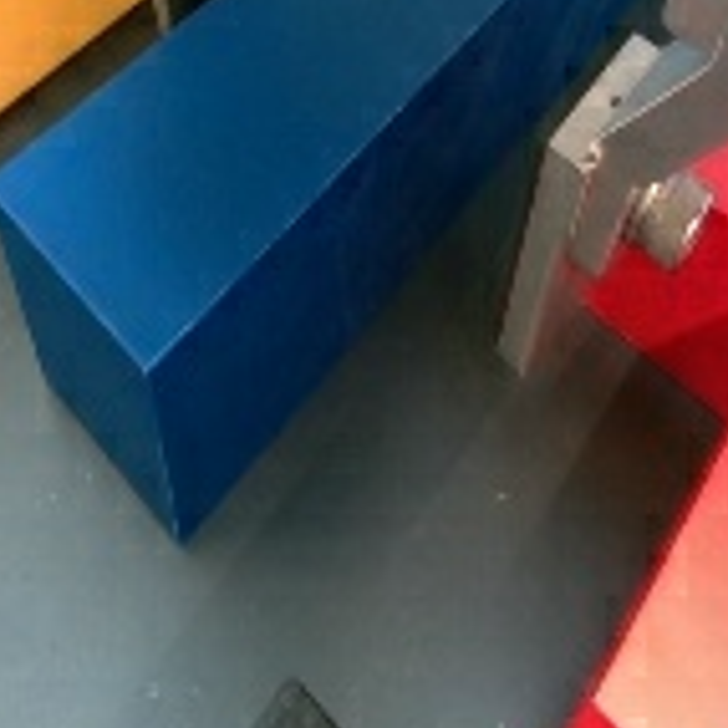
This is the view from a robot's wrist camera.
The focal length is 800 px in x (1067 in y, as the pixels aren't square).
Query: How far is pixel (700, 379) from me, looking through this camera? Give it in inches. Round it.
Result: Depth: 6 in.
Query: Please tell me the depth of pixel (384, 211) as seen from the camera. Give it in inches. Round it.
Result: The depth is 5 in.
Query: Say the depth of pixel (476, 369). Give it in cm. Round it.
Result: I'd say 15 cm.
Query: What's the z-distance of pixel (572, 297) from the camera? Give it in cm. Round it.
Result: I'd estimate 15 cm.
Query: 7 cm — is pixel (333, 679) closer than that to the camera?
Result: No.
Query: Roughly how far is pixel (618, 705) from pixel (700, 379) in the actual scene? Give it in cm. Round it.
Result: Around 7 cm, point to point.
